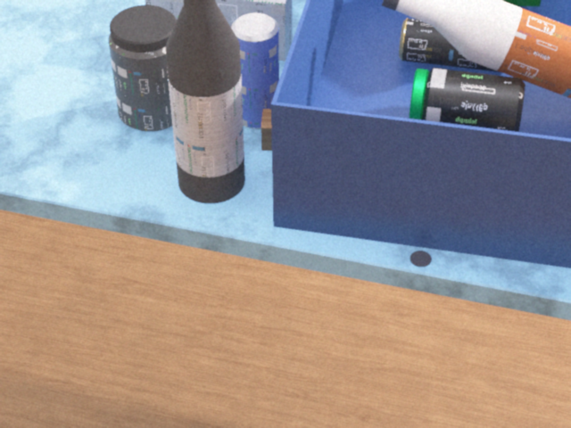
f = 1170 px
What distance separates the can at (x=257, y=64) from the jar at (x=142, y=66) in meters? Number only.
0.13
I'd like the distance from the camera to the jar at (x=142, y=66). Use meters. Number only.
1.31
Find the depth of pixel (x=331, y=387). Use meters. Number only.
2.30
Length of the straight line joining pixel (x=455, y=405) and the coin at (x=420, y=259) in meters? Number only.
1.10
